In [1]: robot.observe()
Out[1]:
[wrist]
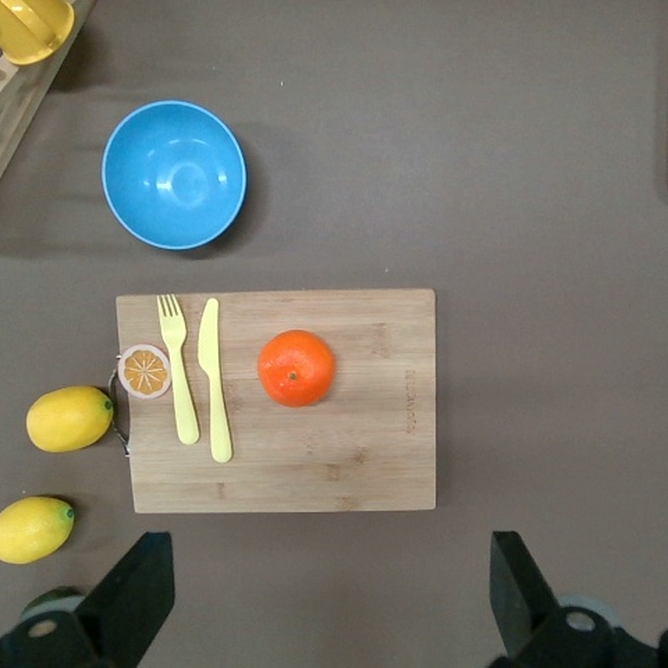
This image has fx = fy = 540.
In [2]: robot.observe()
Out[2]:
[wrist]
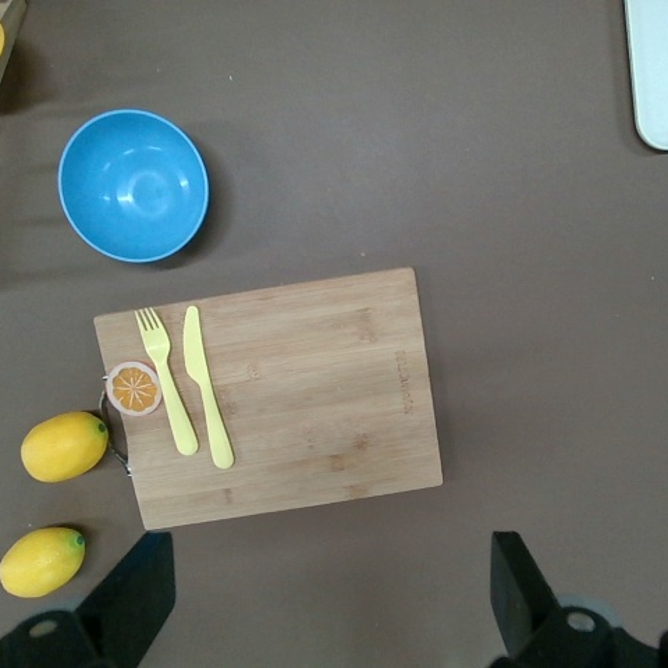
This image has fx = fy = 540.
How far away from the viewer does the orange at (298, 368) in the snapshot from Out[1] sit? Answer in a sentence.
It's about 506 millimeters away.
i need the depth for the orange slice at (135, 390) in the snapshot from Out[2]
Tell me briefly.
552 millimeters from the camera.
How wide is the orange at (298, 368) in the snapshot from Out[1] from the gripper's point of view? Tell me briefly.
Something like 75 millimeters.
